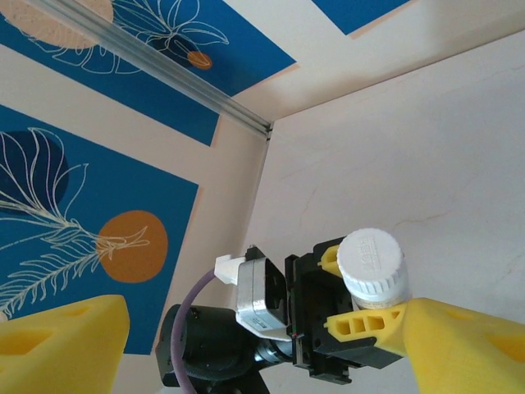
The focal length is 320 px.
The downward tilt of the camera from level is 35 degrees.
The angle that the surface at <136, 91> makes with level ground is 89 degrees.
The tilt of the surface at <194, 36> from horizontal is 90 degrees.
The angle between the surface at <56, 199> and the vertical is 1 degree.
